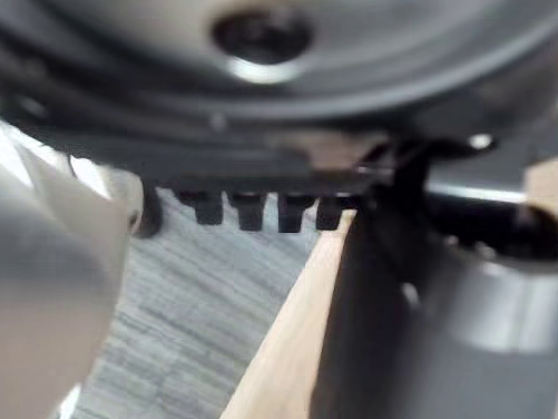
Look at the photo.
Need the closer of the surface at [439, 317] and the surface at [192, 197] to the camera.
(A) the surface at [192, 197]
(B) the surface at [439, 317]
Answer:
B
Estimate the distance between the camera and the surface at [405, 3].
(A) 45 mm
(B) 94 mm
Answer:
A
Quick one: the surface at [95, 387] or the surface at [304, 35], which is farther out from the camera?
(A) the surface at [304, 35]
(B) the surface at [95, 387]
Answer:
B
